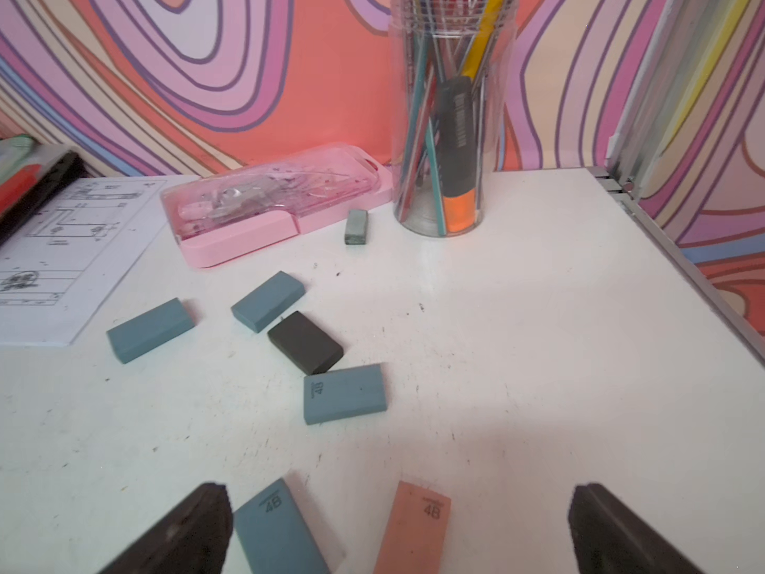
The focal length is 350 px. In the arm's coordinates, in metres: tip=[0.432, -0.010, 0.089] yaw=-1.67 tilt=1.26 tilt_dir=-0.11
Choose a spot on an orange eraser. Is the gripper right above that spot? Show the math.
Orange eraser: at (411, 550)
Going straight down, the gripper lands at: (409, 572)
Error right in the image ≈ 0.001 m
Error up in the image ≈ 0.008 m
Image right, in the arm's axes = (cos(yaw), sin(yaw)) = (cos(-1.67), sin(-1.67)) = (-0.099, -0.995)
Image up, in the arm's axes = (-sin(yaw), cos(yaw)) = (0.995, -0.099)
Move = error right * image right + error up * image up = 0.001 * (-0.099, -0.995) + 0.008 * (0.995, -0.099) = (0.008, -0.002) m
Target = tip + move = (0.432, -0.010) + (0.008, -0.002) = (0.440, -0.012) m
Length of the move = sqrt(0.008^2 + (-0.002)^2) = 0.008 m
Lined up (within 0.02 m)? 0.008 < 0.02, so yes
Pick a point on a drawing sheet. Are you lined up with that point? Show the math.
Drawing sheet: at (29, 261)
Going straight down, the gripper lands at: (409, 572)
Error right in the image ≈ -0.308 m
Error up in the image ≈ 0.190 m
Image right, in the arm's axes = (cos(yaw), sin(yaw)) = (cos(-1.67), sin(-1.67)) = (-0.099, -0.995)
Image up, in the arm's axes = (-sin(yaw), cos(yaw)) = (0.995, -0.099)
Move = error right * image right + error up * image up = -0.308 * (-0.099, -0.995) + 0.190 * (0.995, -0.099) = (0.220, 0.288) m
Target = tip + move = (0.432, -0.010) + (0.220, 0.288) = (0.652, 0.278) m
Length of the move = sqrt(0.220^2 + 0.288^2) = 0.362 m
Lined up (within 0.02 m)? 0.362 >= 0.02, so no
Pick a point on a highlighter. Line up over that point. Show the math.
Highlighter: at (456, 137)
Going straight down, the gripper lands at: (409, 572)
Error right in the image ≈ 0.031 m
Error up in the image ≈ 0.241 m
Image right, in the arm's axes = (cos(yaw), sin(yaw)) = (cos(-1.67), sin(-1.67)) = (-0.099, -0.995)
Image up, in the arm's axes = (-sin(yaw), cos(yaw)) = (0.995, -0.099)
Move = error right * image right + error up * image up = 0.031 * (-0.099, -0.995) + 0.241 * (0.995, -0.099) = (0.237, -0.055) m
Target = tip + move = (0.432, -0.010) + (0.237, -0.055) = (0.669, -0.065) m
Length of the move = sqrt(0.237^2 + (-0.055)^2) = 0.243 m
Already lined up (within 0.02 m)? 0.243 >= 0.02, so no
